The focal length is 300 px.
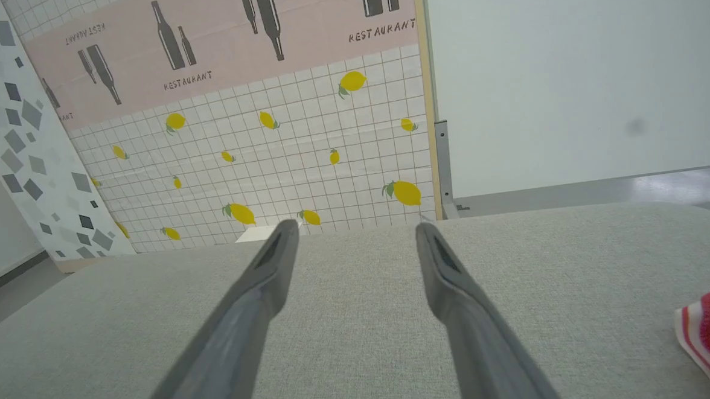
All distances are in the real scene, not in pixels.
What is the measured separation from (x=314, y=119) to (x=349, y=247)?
0.577 m

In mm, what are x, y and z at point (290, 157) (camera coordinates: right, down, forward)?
(-206, -133, 949)

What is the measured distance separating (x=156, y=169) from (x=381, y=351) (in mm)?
1112

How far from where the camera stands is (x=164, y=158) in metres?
1.015

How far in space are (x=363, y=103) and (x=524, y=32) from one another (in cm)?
51.3

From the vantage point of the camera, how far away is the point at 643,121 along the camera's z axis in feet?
3.007

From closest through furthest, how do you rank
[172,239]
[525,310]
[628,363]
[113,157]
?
[628,363] < [525,310] < [113,157] < [172,239]

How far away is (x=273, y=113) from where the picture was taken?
89.7 centimetres

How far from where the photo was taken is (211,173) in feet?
3.334

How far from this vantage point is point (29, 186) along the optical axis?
45.84 inches

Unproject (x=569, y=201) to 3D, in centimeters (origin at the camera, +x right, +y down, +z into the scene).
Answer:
(75.6, 0.7, 105.4)

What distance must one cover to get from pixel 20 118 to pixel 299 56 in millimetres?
1128

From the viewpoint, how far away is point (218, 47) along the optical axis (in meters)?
0.835

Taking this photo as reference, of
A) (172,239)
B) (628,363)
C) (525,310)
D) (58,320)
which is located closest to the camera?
(628,363)

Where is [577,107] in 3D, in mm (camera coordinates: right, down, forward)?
(693, -286, 928)

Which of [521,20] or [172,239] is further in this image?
[172,239]

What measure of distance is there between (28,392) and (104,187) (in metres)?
1.079

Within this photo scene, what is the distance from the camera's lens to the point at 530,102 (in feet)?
3.089

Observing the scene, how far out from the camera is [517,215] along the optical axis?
41.7 cm

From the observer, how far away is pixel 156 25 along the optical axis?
2.716 ft

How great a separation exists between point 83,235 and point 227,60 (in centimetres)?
107.6

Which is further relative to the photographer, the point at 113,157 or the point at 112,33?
the point at 113,157
